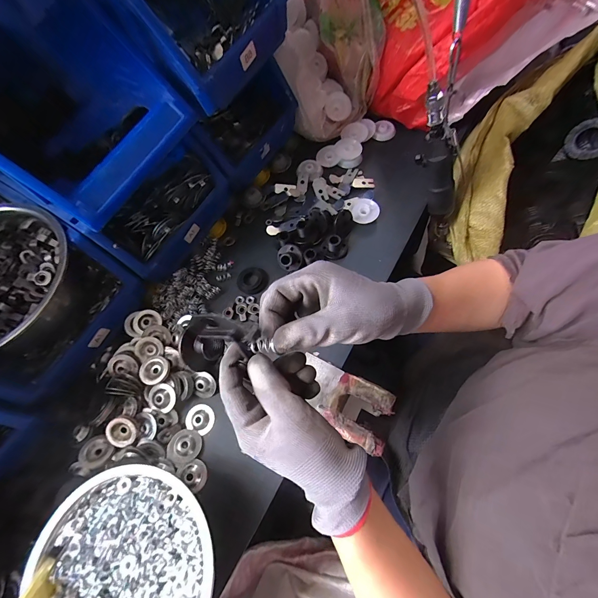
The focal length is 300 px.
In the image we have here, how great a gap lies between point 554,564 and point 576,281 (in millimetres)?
214

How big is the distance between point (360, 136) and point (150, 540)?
66.7 cm

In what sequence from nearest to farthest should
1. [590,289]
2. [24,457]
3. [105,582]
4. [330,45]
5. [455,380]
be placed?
[590,289] → [105,582] → [24,457] → [455,380] → [330,45]

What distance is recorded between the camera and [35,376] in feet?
1.309

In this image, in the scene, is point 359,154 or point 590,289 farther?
point 359,154

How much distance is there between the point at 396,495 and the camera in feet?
1.395

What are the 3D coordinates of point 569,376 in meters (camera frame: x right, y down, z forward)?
(0.215, 0.061, 0.237)

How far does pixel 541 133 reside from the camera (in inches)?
21.86

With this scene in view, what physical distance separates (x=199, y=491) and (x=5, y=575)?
20.5 centimetres

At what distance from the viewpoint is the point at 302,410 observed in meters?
0.217

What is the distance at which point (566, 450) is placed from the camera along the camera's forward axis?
0.684 ft

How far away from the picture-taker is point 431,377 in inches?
18.98

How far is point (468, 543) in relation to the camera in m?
0.245

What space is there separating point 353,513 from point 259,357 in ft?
0.433

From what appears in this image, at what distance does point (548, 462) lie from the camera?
214 mm

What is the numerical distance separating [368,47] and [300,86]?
12.6 cm

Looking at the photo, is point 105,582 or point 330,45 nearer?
point 105,582

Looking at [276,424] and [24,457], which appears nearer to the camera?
[276,424]

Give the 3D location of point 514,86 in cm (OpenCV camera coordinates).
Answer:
(37.8, -37.2, 52.2)

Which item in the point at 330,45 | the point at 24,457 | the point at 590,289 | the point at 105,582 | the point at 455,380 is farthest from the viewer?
the point at 330,45

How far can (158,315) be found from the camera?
17.48 inches

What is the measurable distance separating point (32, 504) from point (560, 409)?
1.853 ft

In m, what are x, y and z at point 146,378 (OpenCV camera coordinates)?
(-0.208, 0.108, 0.405)
